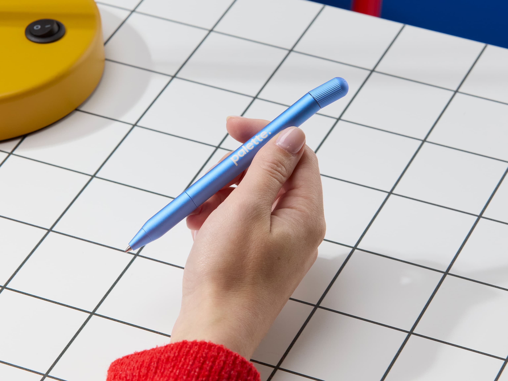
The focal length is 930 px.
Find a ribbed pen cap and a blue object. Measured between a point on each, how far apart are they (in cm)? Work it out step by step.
Ribbed pen cap: at (329, 91), depth ≈ 44.9 cm
Blue object: at (237, 162), depth ≈ 45.4 cm
Gap across the image ≈ 5.7 cm
Depth gap = 45.4 - 44.9 = 0.5 cm
Total distance = sqrt(gap across the image^2 + depth gap^2) = sqrt(5.7^2 + 0.5^2) = 5.7 cm
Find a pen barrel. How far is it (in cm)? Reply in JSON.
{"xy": [250, 150], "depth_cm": 45.4}
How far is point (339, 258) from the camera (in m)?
0.50
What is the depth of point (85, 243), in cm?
50.3
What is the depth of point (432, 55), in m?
0.61
